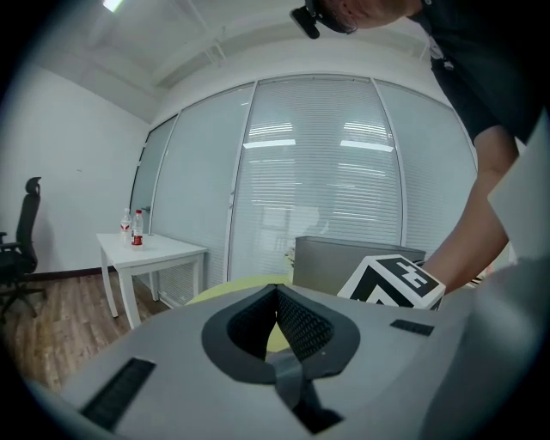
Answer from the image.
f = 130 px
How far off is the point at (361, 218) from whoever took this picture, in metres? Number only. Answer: 0.661
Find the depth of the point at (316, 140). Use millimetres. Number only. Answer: 747
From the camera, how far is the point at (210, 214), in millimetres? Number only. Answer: 898
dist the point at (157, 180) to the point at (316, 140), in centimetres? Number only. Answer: 161.4
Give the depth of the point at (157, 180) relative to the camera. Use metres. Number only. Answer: 1.110
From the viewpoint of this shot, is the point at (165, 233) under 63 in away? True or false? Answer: True
